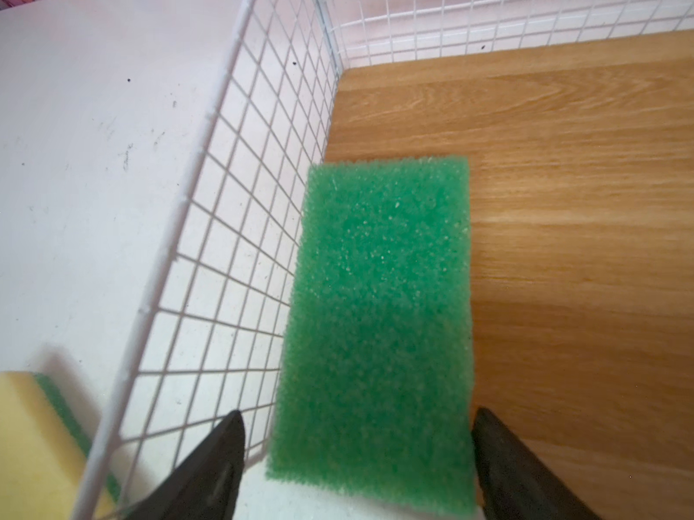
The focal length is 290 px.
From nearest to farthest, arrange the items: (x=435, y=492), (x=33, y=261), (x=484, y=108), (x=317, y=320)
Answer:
1. (x=435, y=492)
2. (x=317, y=320)
3. (x=484, y=108)
4. (x=33, y=261)

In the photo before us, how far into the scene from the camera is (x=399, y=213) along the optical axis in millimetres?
116

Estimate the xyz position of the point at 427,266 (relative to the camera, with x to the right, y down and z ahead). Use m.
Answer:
(0.030, 0.002, 0.107)

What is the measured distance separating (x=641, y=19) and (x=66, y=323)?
0.360 metres

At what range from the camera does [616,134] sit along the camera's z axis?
0.398 ft

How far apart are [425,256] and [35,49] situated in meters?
0.460

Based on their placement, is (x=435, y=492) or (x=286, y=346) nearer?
(x=435, y=492)

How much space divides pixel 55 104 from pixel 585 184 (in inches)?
16.06

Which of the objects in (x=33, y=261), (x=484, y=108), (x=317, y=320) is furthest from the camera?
(x=33, y=261)

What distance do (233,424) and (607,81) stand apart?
201 millimetres

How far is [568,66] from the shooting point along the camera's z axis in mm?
137

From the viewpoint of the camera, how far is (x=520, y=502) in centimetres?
6.9

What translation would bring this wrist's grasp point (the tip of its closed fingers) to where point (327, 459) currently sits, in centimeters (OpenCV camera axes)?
(-1.0, 1.2, 0.2)

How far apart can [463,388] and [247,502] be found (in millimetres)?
108

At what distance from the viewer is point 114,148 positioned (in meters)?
0.230

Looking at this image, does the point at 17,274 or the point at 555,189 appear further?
the point at 17,274

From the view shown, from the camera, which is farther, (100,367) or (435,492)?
(100,367)

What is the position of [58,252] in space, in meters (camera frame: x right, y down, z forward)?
(-0.201, -0.005, 0.210)

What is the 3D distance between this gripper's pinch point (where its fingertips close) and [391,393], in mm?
14

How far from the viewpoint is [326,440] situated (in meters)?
0.098

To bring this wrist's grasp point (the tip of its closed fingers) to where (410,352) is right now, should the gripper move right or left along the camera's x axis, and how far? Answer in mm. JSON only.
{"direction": "right", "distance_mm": 18}

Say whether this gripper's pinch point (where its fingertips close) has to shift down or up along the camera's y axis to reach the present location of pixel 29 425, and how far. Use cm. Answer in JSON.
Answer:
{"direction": "down", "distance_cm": 2.6}

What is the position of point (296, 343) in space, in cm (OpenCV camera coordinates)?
(-1.8, 2.9, 10.9)

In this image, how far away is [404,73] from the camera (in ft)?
0.528

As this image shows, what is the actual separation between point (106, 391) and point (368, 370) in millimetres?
157

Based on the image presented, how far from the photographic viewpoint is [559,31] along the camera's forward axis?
0.141 m

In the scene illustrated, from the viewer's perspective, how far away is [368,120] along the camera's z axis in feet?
0.517
